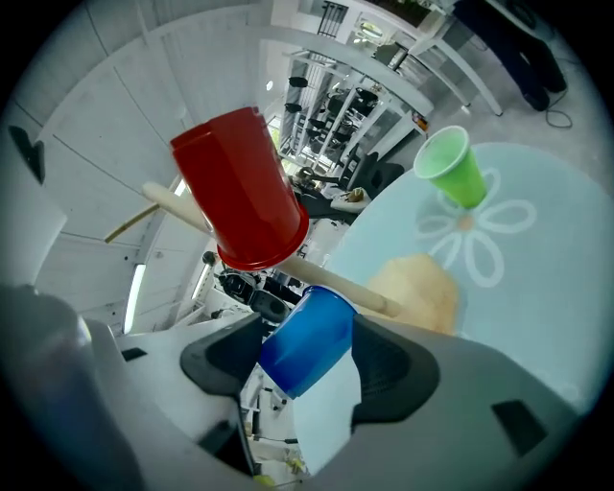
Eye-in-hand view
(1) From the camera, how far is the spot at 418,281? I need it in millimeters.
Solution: about 151 millimeters
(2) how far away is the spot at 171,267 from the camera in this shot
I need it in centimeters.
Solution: about 264.6 centimeters
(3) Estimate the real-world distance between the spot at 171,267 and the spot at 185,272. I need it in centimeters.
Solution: about 78.6 centimeters
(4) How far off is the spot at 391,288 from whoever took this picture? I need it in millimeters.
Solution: about 190 millimeters
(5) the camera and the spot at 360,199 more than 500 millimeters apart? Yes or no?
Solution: yes
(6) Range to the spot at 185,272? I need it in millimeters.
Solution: about 3349 millimeters
